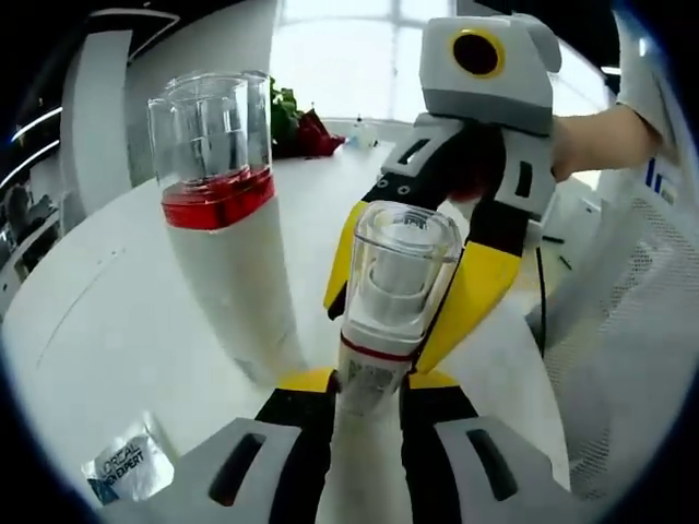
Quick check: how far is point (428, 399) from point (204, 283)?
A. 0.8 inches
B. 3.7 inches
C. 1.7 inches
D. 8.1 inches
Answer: B
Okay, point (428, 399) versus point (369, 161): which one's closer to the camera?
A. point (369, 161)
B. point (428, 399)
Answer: B
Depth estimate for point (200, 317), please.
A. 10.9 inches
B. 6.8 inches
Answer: B
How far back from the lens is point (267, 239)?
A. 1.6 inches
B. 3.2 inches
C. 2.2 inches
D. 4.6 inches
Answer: B
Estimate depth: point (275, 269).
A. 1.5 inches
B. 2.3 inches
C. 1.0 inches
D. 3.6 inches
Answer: D
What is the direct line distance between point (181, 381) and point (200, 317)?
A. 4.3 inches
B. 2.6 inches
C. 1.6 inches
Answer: B
